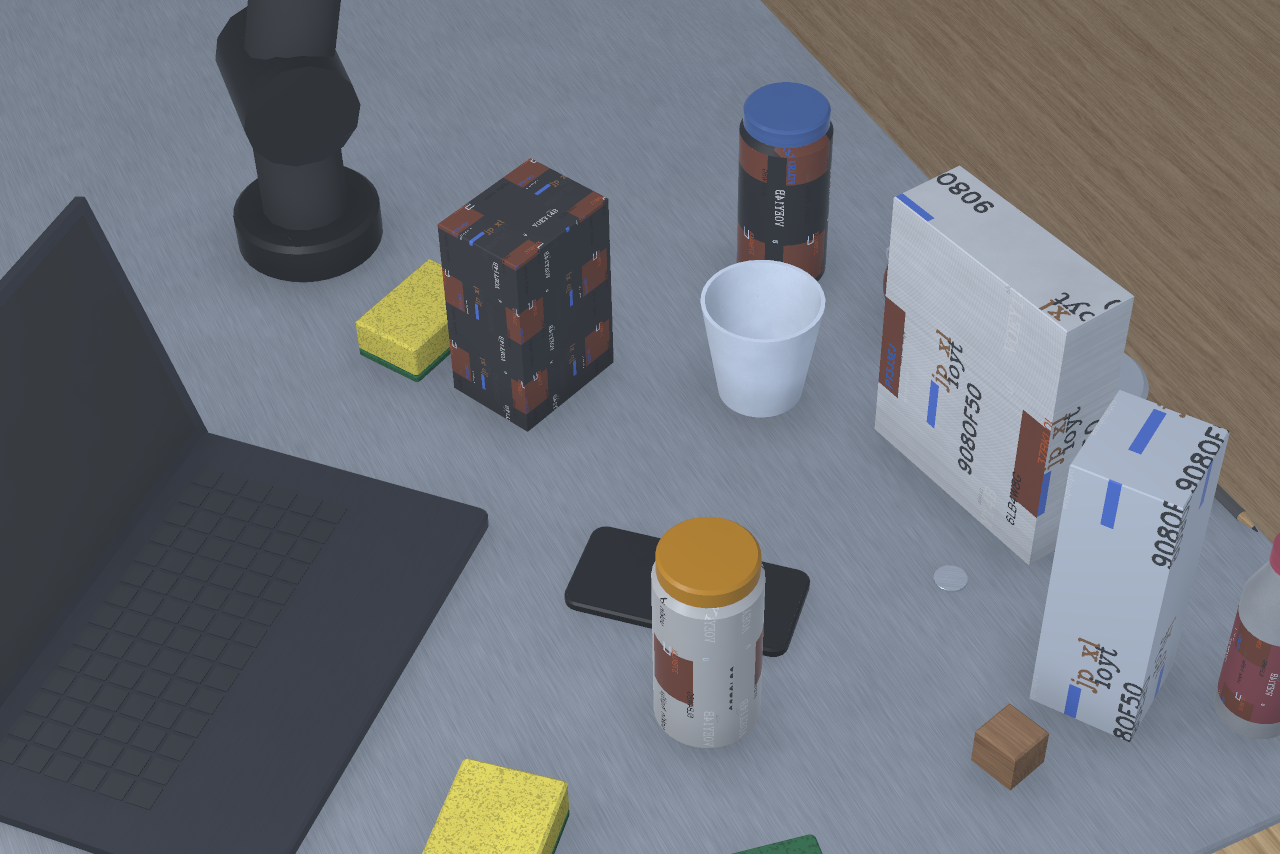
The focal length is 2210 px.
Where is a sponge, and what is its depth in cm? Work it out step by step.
Location: (408, 325)
Opposite edges: (387, 294), (443, 359)
Size in the image = sqrt((443 - 387)^2 + (359 - 294)^2) = 86 px
Actual size: about 6.4 cm
Distance from the camera = focal length * actual size / size in the image = 2210 * 6.4 / 86 = 164.5 cm
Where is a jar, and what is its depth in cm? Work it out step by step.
Location: (707, 631)
Opposite edges: (652, 632), (762, 632)
Size in the image = 762 - 652 = 110 px
Actual size: about 6.4 cm
Distance from the camera = focal length * actual size / size in the image = 2210 * 6.4 / 110 = 128.6 cm
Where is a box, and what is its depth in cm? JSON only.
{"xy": [1125, 562], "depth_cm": 125.4}
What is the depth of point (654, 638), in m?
1.31
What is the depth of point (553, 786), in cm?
129.5
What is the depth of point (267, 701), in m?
1.37
